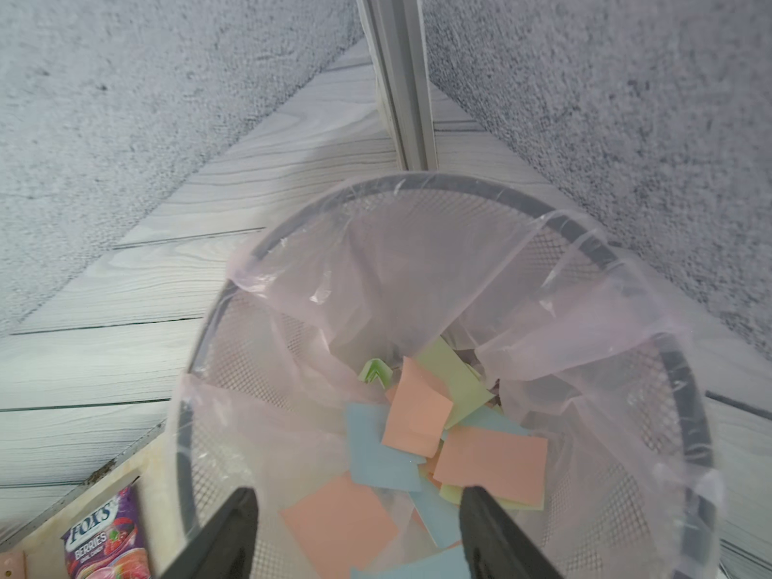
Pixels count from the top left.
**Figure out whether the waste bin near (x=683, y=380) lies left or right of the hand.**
right

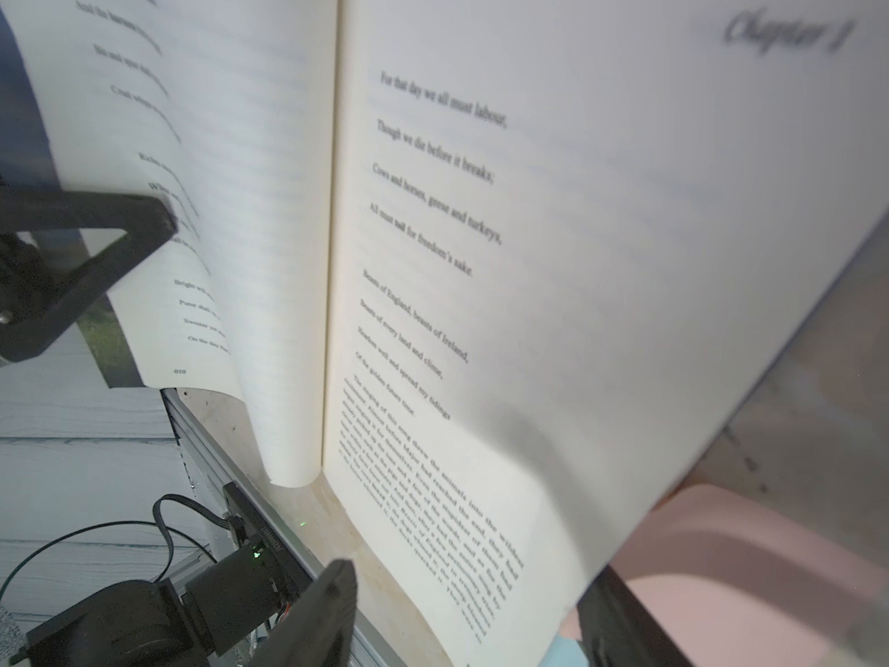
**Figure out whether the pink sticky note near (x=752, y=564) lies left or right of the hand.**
right

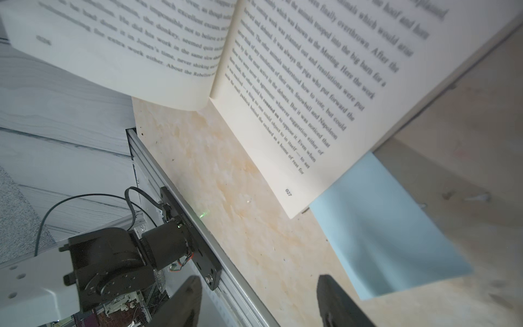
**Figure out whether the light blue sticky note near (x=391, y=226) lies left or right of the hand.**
right

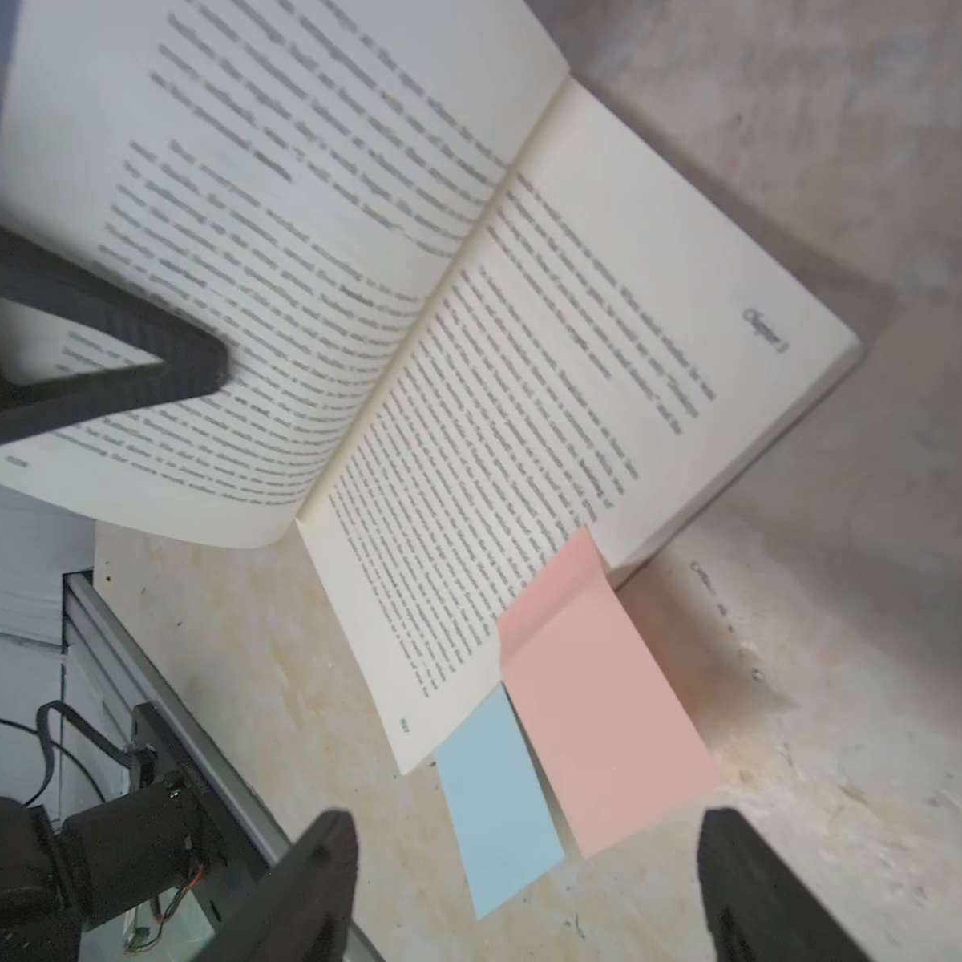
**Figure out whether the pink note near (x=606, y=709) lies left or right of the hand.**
right

